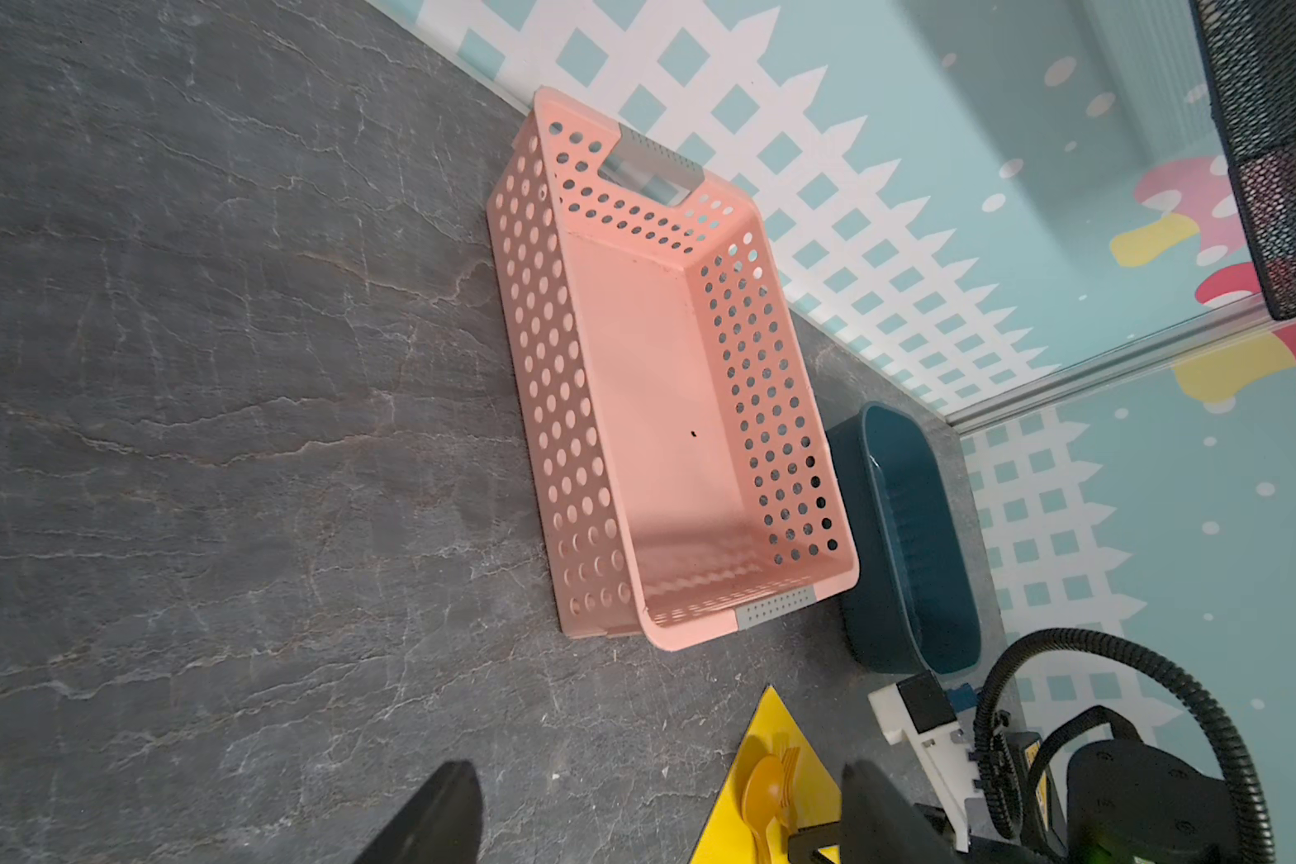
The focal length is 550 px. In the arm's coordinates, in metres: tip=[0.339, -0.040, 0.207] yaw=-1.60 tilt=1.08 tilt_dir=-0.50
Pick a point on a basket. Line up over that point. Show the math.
Basket: pixel (686, 490)
Going straight down, the gripper lands at: (338, 776)
Gap right in the picture ~ 0.200 m
Gap up in the picture ~ 0.176 m
Picture right, in the arm's axes = (cos(yaw), sin(yaw)) = (cos(-1.60), sin(-1.60)) = (-0.029, -1.000)
Picture up, in the arm's axes = (-sin(yaw), cos(yaw)) = (1.000, -0.029)
Move = gap right * picture right + gap up * picture up = 0.200 * (-0.029, -1.000) + 0.176 * (1.000, -0.029) = (0.170, -0.205) m
Goal = tip + move = (0.339, -0.040) + (0.170, -0.205) = (0.509, -0.245) m
Length of the move = sqrt(0.170**2 + (-0.205)**2) = 0.266 m
Lined up before the move (within 0.02 m)? 0.266 >= 0.02, so no
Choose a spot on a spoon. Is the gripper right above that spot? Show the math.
Spoon: pixel (764, 790)
Going straight down, the gripper lands at: (338, 776)
Gap right in the picture ~ 0.258 m
Gap up in the picture ~ -0.013 m
Picture right, in the arm's axes = (cos(yaw), sin(yaw)) = (cos(-1.60), sin(-1.60)) = (-0.029, -1.000)
Picture up, in the arm's axes = (-sin(yaw), cos(yaw)) = (1.000, -0.029)
Move = gap right * picture right + gap up * picture up = 0.258 * (-0.029, -1.000) + (-0.013) * (1.000, -0.029) = (-0.020, -0.258) m
Goal = tip + move = (0.339, -0.040) + (-0.020, -0.258) = (0.319, -0.298) m
Length of the move = sqrt((-0.020)**2 + (-0.258)**2) = 0.259 m
Lined up (within 0.02 m)? 0.259 >= 0.02, so no
